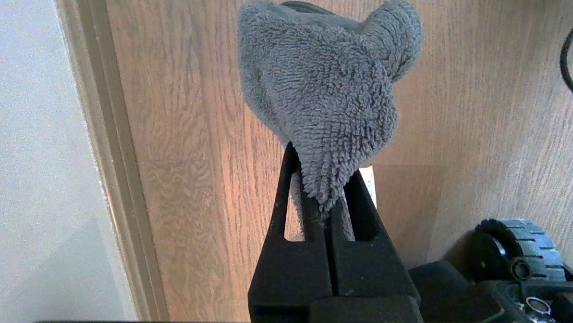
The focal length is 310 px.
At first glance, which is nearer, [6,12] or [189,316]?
[6,12]

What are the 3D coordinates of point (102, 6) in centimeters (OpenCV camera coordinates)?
(-24.1, -20.1, 40.5)

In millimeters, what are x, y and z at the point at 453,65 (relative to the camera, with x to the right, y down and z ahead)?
(235, -135, 435)

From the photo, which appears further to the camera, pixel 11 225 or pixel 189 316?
pixel 189 316

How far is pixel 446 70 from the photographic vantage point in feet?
1.44

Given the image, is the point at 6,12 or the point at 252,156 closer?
the point at 6,12

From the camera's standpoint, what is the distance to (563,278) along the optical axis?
0.39 meters

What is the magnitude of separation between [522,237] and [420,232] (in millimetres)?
146

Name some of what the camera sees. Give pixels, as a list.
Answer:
- cloth (322, 89)

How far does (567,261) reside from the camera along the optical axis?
560 mm

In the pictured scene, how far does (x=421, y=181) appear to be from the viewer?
1.653 feet

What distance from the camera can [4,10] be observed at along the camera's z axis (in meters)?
0.31

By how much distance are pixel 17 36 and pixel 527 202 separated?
73.4 centimetres

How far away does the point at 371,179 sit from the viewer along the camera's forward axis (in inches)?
19.90

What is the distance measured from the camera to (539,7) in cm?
40.5

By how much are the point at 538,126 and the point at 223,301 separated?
2.036 feet

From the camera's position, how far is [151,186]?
51.2cm

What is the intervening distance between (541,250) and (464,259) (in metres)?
0.15
